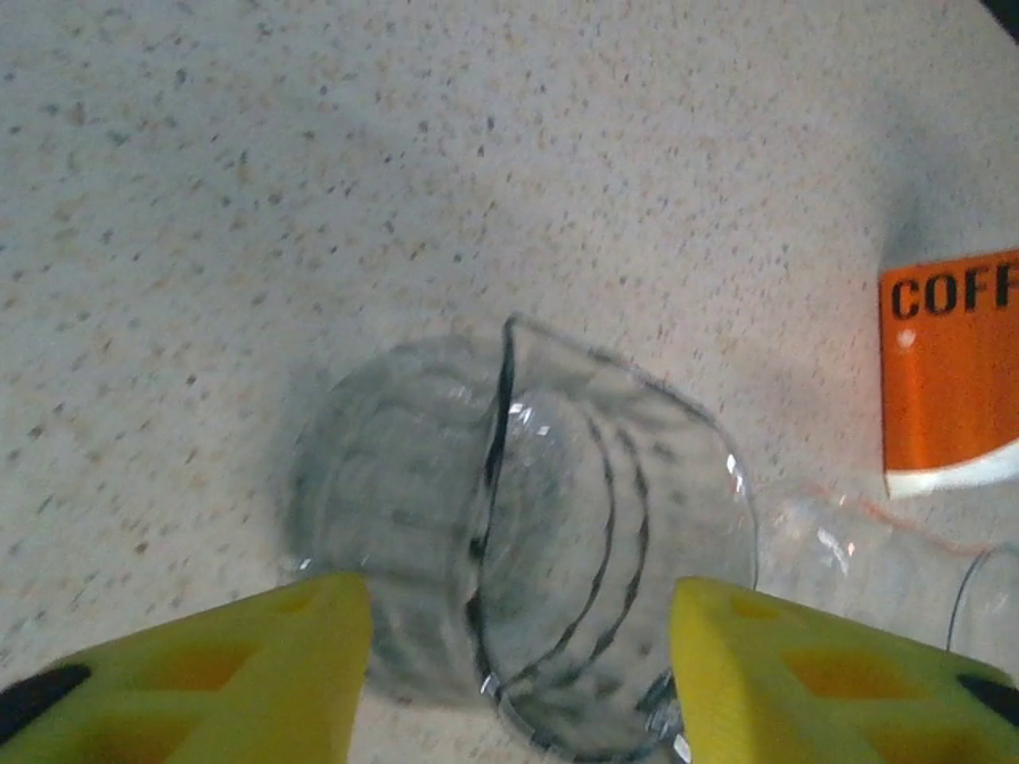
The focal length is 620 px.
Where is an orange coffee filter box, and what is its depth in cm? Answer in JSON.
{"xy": [949, 314], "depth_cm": 31.6}
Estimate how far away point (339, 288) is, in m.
0.19
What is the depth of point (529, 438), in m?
0.23
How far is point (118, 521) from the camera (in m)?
0.16
